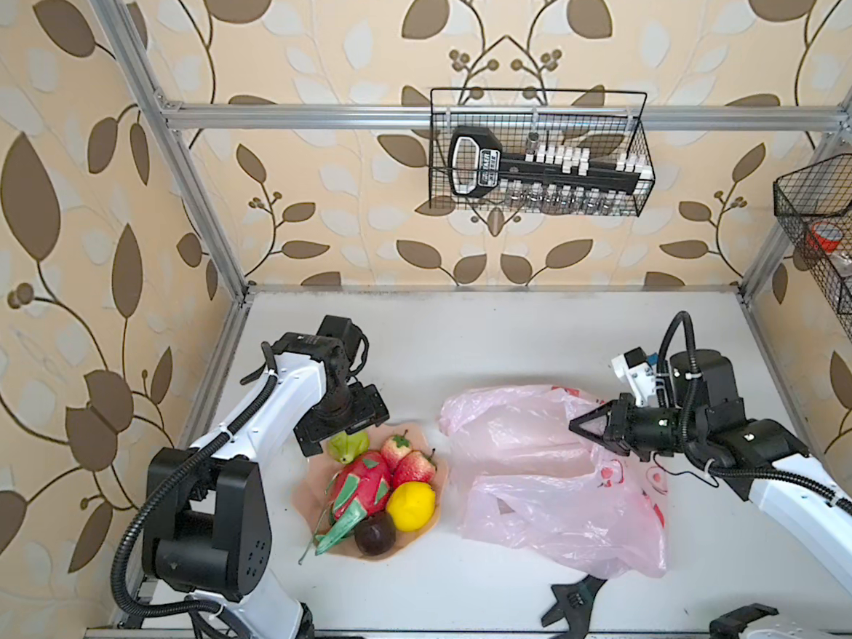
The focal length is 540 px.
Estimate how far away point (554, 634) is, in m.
0.785
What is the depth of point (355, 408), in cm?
79.7
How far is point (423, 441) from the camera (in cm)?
92.0
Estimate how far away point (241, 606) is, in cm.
51.6
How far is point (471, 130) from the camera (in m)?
0.824
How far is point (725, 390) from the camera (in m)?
0.607
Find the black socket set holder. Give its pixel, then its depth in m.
(479, 166), 0.855 m
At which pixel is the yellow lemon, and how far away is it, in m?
(411, 506), 0.826 m
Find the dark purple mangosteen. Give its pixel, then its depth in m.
(375, 534), 0.784 m
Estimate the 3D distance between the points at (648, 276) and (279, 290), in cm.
85.0
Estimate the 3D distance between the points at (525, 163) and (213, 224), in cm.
67.7
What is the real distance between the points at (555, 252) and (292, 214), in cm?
56.7
